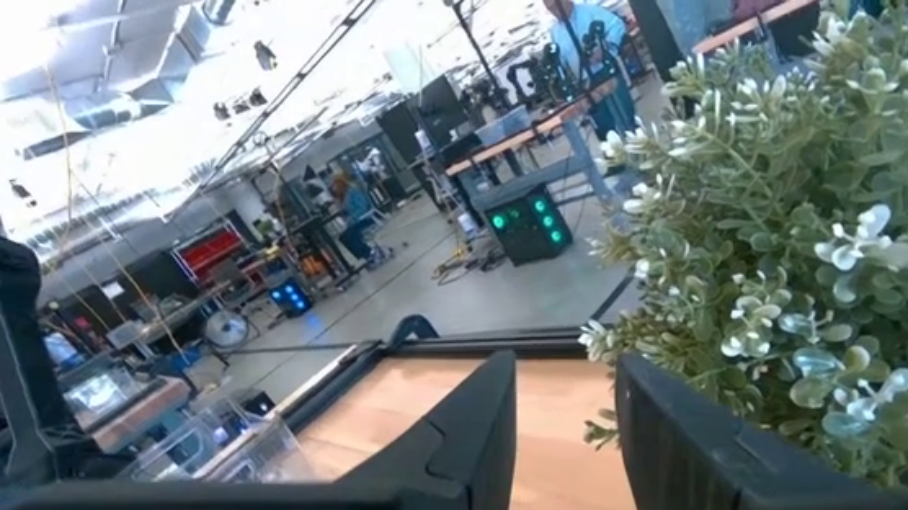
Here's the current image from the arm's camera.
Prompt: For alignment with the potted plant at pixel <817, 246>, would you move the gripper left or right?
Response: Right

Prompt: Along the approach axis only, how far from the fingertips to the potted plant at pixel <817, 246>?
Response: Around 1.4 inches

